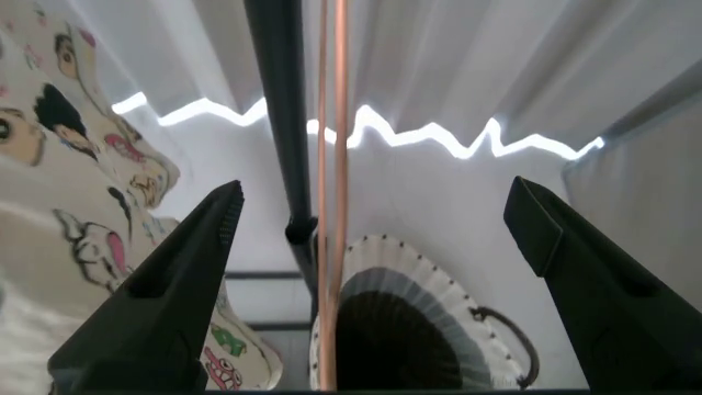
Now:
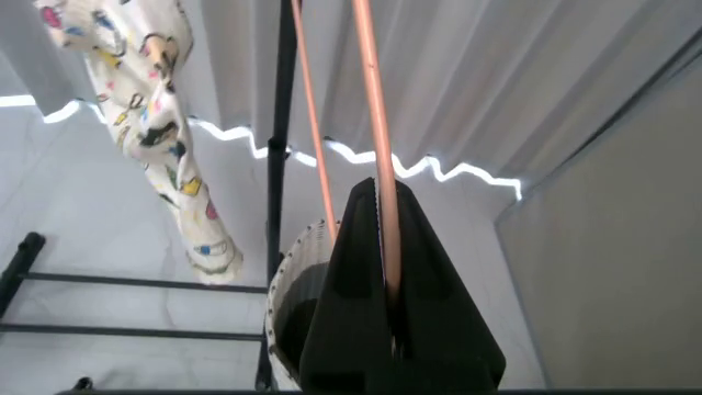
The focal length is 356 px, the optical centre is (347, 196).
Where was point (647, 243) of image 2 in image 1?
out of view
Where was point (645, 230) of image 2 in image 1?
out of view
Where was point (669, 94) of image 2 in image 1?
out of view
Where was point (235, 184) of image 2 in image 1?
[262, 158]
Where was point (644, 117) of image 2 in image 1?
out of view
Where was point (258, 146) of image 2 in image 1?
hidden
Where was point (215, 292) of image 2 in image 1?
[258, 282]
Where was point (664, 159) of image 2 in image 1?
out of view
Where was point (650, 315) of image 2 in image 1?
out of view
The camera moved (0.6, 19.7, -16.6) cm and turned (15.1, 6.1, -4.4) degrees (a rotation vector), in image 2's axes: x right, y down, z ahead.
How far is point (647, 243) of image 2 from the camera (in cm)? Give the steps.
In image 1: out of view, so can't triangulate
Depth ~ 89.8 cm
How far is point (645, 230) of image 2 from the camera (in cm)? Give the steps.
In image 1: out of view, so can't triangulate
Depth ~ 90.9 cm
